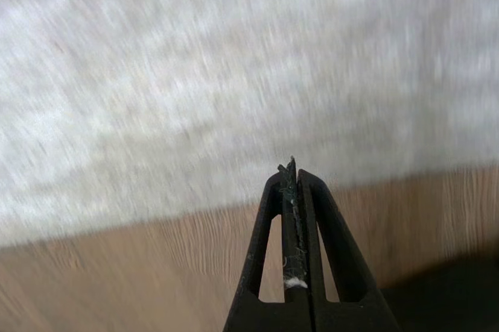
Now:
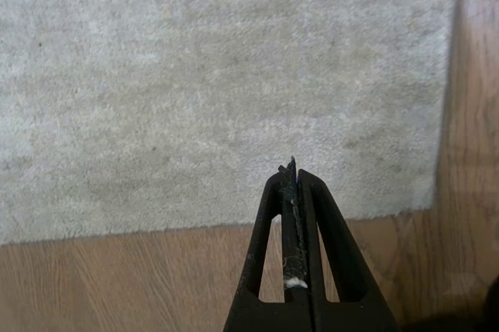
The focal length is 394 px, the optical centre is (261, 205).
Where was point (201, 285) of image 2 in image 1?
[380, 238]
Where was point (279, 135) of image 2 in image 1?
[494, 69]
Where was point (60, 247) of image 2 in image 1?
[236, 213]
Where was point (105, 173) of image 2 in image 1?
[293, 131]
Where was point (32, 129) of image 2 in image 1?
[217, 92]
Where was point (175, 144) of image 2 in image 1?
[375, 92]
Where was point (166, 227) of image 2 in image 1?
[354, 182]
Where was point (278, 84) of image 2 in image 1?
out of view
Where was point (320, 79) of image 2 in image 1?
out of view
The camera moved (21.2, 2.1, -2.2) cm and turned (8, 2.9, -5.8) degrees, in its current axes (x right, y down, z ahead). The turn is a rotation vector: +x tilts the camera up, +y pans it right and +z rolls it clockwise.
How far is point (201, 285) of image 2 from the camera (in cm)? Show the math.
Same point in image 1: (380, 238)
Lens distortion: small
Without the rotation = (380, 238) rotated by (-8, -2.9, 5.8) degrees = (354, 305)
Shift in x = 354 − 201 = 153 px
Pixels from centre = 354 − 261 = 93 px
Depth = (focal length × move right − pixels from centre × move ahead) / shift = (394 × 21.2 − 93 × (-2.2)) / 153 = (8352.8 − (-204.6)) / 153 = 8557.4 / 153 = 55.9 cm
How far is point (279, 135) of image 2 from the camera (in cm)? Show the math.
Same point in image 1: (494, 69)
Lens distortion: small
Without the rotation = (494, 69) rotated by (-8, -2.9, 5.8) degrees = (470, 152)
Shift in x = 470 − 279 = 191 px
Pixels from centre = 470 − 261 = 209 px
Depth = (focal length × move right − pixels from centre × move ahead) / shift = (394 × 21.2 − 209 × (-2.2)) / 191 = (8352.8 − (-459.8)) / 191 = 8812.6 / 191 = 46.1 cm
